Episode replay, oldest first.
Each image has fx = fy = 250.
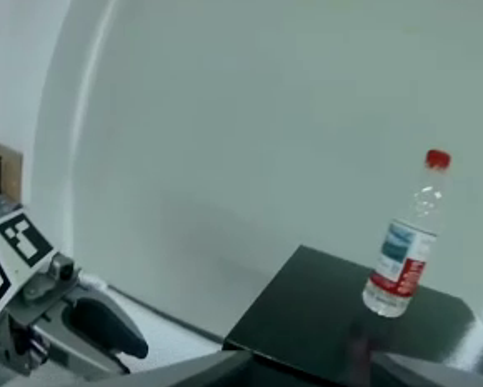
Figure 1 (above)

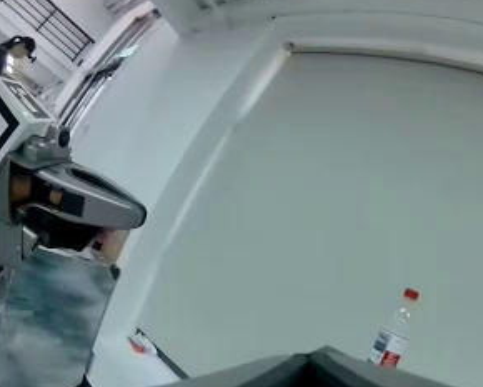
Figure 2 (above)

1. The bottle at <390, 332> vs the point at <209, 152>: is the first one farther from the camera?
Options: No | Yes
No
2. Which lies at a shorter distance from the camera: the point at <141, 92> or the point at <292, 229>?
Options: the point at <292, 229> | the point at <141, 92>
the point at <292, 229>
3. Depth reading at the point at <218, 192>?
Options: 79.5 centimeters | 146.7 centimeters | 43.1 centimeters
146.7 centimeters
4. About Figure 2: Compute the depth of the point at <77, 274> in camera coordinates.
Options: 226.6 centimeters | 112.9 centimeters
112.9 centimeters
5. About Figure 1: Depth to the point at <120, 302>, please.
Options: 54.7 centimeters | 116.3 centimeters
116.3 centimeters
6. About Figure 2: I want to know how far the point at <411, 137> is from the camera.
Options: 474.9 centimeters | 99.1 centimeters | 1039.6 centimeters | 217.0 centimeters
99.1 centimeters
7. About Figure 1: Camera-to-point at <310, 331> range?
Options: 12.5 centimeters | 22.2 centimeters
22.2 centimeters
